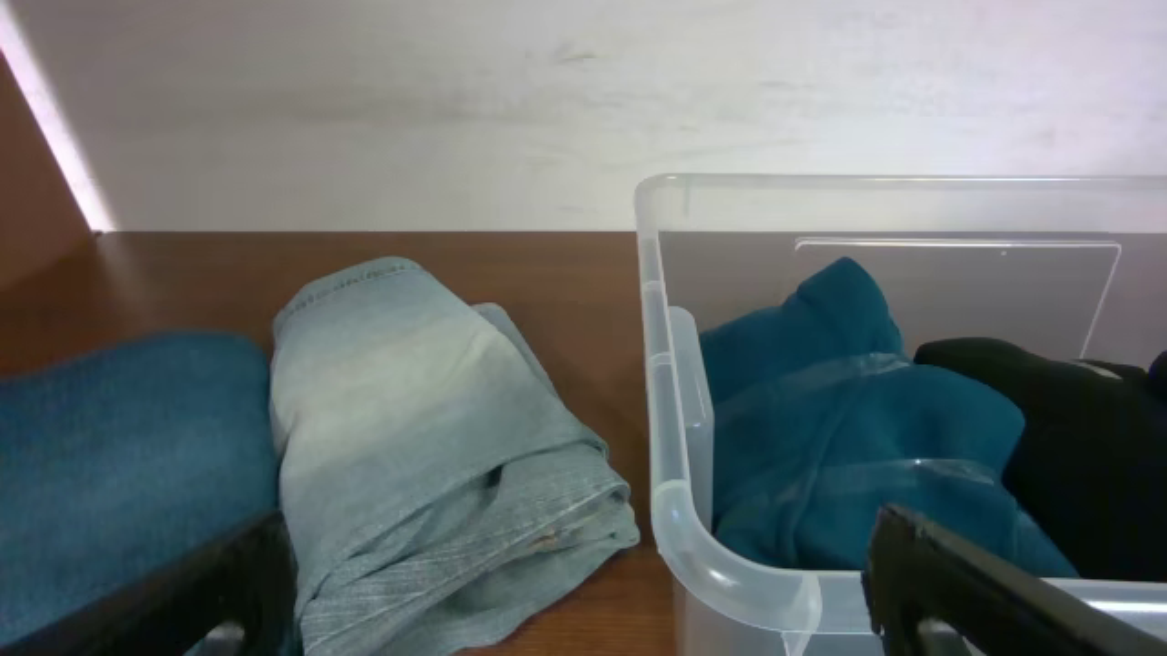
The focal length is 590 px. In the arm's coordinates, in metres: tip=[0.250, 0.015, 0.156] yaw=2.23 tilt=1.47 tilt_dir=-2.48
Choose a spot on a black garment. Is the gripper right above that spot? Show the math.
Black garment: at (1087, 463)
Spot straight below the gripper: below the image
Error right in the image ≈ 0.205 m
Error up in the image ≈ 0.111 m
Image right, in the arm's axes = (cos(yaw), sin(yaw)) = (cos(2.23), sin(2.23)) = (-0.612, 0.790)
Image up, in the arm's axes = (-sin(yaw), cos(yaw)) = (-0.790, -0.612)
Move = error right × image right + error up × image up = 0.205 × (-0.612, 0.790) + 0.111 × (-0.790, -0.612) = (-0.213, 0.094) m
New position = tip + move = (0.250, 0.015) + (-0.213, 0.094) = (0.037, 0.109) m
Distance to move = √((-0.213)² + 0.094²) = 0.233 m
Lined up (within 0.02 m)? 0.233 ≥ 0.02, so no
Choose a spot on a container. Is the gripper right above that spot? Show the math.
Container: at (1018, 261)
Spot straight below the gripper: below the image
Error right in the image ≈ 0.263 m
Error up in the image ≈ 0.261 m
Image right, in the arm's axes = (cos(yaw), sin(yaw)) = (cos(2.23), sin(2.23)) = (-0.612, 0.790)
Image up, in the arm's axes = (-sin(yaw), cos(yaw)) = (-0.790, -0.612)
Move = error right × image right + error up × image up = 0.263 × (-0.612, 0.790) + 0.261 × (-0.790, -0.612) = (-0.367, 0.048) m
New position = tip + move = (0.250, 0.015) + (-0.367, 0.048) = (-0.117, 0.063) m
Distance to move = √((-0.367)² + 0.048²) = 0.370 m
Lined up (within 0.02 m)? 0.370 ≥ 0.02, so no
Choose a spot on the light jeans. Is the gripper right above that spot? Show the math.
Light jeans: at (456, 492)
Spot straight below the gripper: below the image
Error right in the image ≈ -0.057 m
Error up in the image ≈ 0.120 m
Image right, in the arm's axes = (cos(yaw), sin(yaw)) = (cos(2.23), sin(2.23)) = (-0.612, 0.790)
Image up, in the arm's axes = (-sin(yaw), cos(yaw)) = (-0.790, -0.612)
Move = error right × image right + error up × image up = -0.057 × (-0.612, 0.790) + 0.120 × (-0.790, -0.612) = (-0.060, -0.118) m
New position = tip + move = (0.250, 0.015) + (-0.060, -0.118) = (0.190, -0.103) m
Distance to move = √((-0.060)² + (-0.118)²) = 0.132 m
Lined up (within 0.02 m)? 0.132 ≥ 0.02, so no
